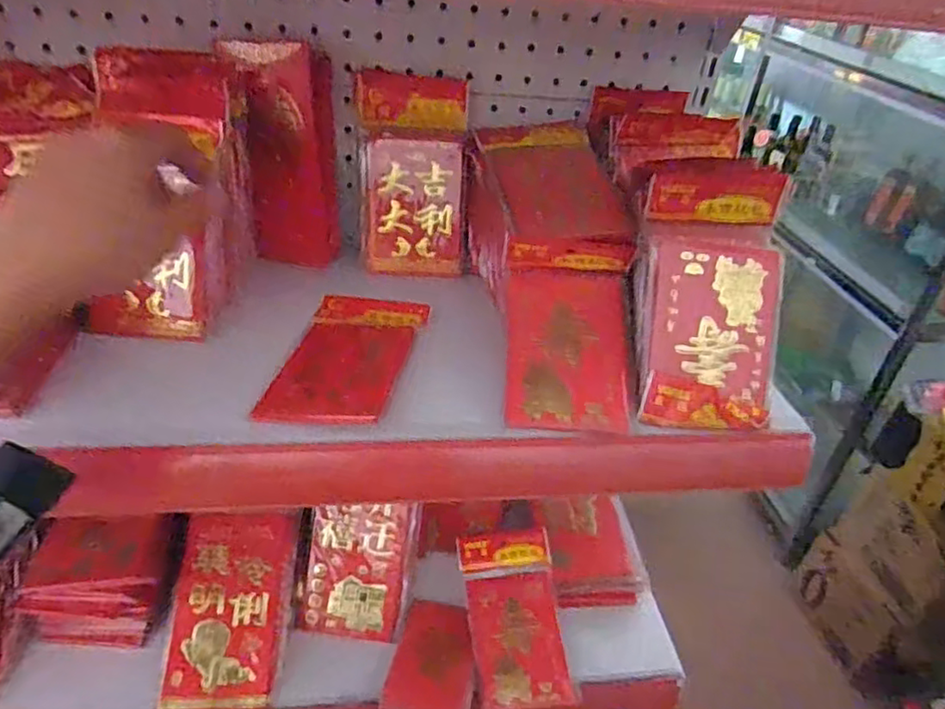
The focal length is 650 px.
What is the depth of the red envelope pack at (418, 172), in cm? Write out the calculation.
Edge pixels: (412, 74), (412, 276)
True size ≈ 17.0 cm
Apparent size = 276 - 74 = 202 px
Depth = focal length * true size / apparent size = 650 * 17.0 / 202 = 54.7 cm
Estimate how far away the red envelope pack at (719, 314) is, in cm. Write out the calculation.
Edge pixels: (712, 172), (699, 430)
True size ≈ 16.9 cm
Apparent size = sqrt((712 - 699)^2 + (430 - 172)^2) = 258 px
Depth = focal length * true size / apparent size = 650 * 16.9 / 258 = 42.6 cm
